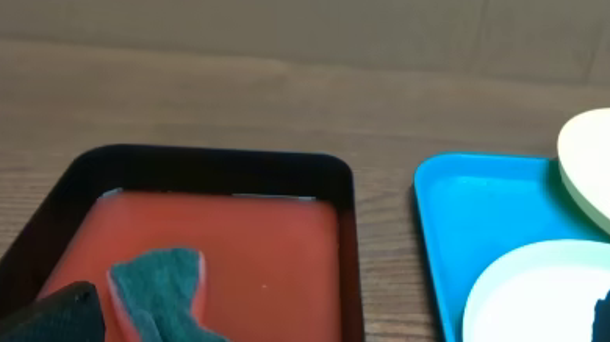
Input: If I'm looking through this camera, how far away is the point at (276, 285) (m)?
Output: Approximately 0.313 meters.
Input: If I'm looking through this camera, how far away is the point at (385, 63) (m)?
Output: Approximately 0.612 meters.
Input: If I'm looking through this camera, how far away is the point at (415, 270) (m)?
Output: Approximately 0.331 meters.
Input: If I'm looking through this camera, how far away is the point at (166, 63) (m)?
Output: Approximately 0.589 meters.
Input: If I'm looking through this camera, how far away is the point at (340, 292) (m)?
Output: Approximately 0.307 meters.
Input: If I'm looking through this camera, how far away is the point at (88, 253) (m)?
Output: Approximately 0.330 meters.
